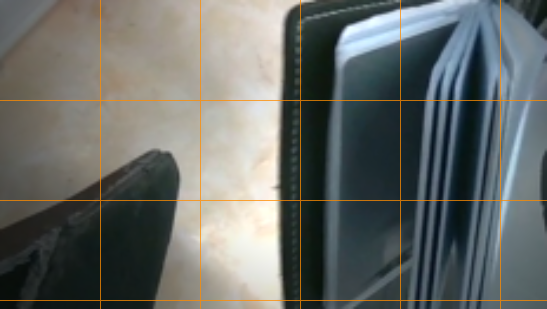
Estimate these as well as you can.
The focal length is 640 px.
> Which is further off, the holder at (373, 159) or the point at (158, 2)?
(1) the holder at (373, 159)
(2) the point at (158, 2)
2
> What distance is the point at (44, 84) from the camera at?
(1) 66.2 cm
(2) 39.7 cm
2
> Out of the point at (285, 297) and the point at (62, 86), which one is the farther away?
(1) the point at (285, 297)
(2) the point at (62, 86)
2
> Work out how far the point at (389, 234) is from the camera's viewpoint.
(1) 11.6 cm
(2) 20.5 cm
2
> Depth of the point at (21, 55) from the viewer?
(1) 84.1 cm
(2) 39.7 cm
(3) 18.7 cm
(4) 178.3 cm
2
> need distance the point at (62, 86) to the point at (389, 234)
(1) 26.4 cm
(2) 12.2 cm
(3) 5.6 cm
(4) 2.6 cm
1
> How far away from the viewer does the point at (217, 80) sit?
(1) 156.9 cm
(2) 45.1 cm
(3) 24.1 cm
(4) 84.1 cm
2
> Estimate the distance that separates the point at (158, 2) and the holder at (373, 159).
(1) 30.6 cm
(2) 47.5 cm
1
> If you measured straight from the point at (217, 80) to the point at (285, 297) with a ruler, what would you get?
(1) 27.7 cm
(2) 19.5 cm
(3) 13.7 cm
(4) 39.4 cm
1
